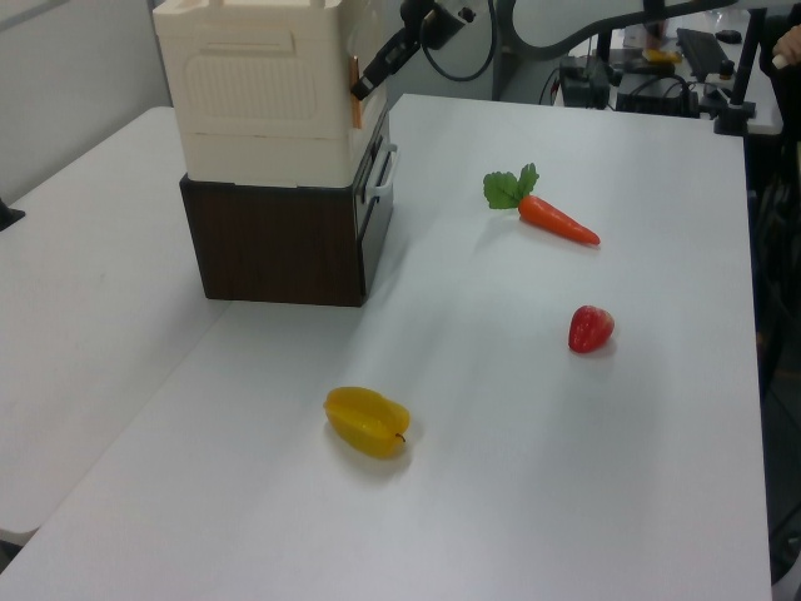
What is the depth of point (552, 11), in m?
0.808
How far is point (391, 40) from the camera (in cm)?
99.1
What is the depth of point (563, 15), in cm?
80.9
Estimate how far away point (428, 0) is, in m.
0.936
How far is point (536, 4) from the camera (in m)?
0.808
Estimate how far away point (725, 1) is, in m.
0.791
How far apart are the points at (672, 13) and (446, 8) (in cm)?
27.3
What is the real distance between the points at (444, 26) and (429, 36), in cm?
2.3
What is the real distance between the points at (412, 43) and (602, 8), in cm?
25.6
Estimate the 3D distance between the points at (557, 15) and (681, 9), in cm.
12.7
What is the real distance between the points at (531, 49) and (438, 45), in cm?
17.1
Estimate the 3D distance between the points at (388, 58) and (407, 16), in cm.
5.6
